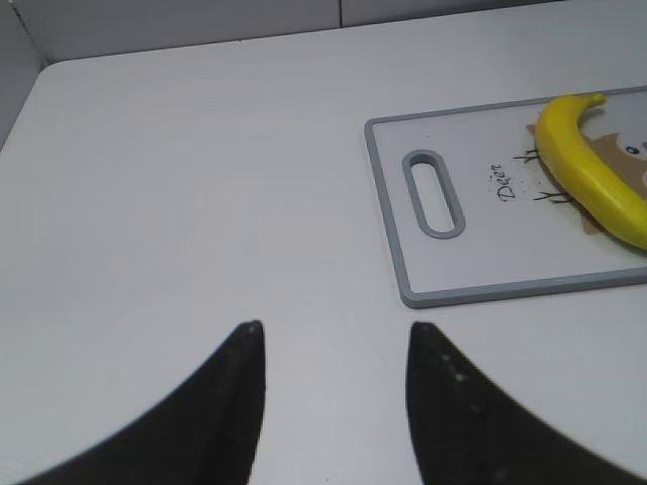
Only counting the approach direction, the banana at pixel 593,184 is forward of the fingertip plane by 29 centimetres.
Aligning the TCP with the banana at pixel 593,184 requires a shift to the right.
